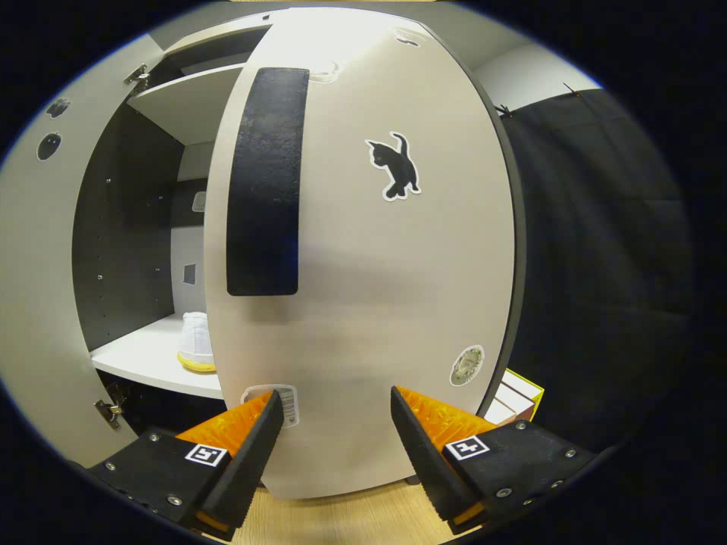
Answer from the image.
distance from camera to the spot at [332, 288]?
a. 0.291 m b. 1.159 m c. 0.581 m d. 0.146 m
d
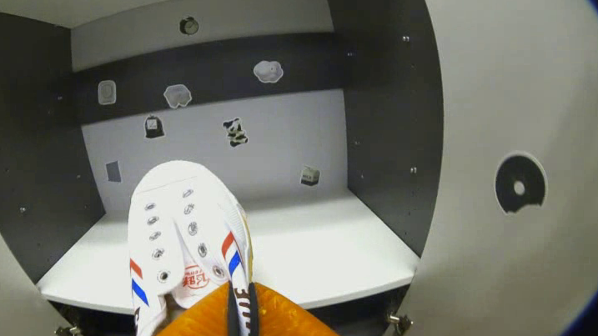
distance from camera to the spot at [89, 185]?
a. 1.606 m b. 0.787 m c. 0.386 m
c
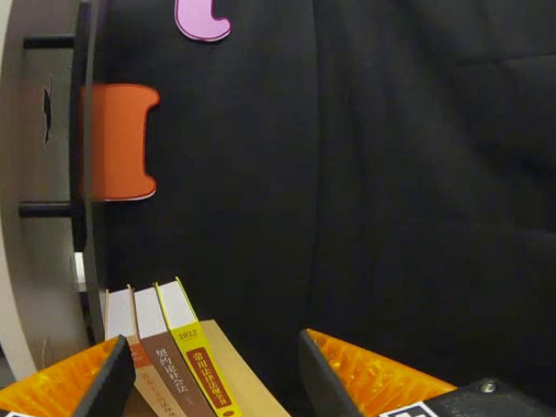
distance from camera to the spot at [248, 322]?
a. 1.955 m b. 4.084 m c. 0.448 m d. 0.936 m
d
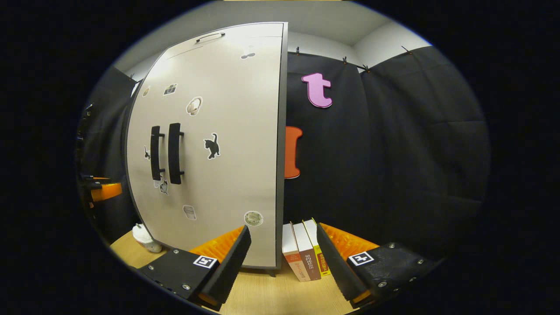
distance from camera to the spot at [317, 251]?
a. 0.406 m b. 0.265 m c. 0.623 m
b
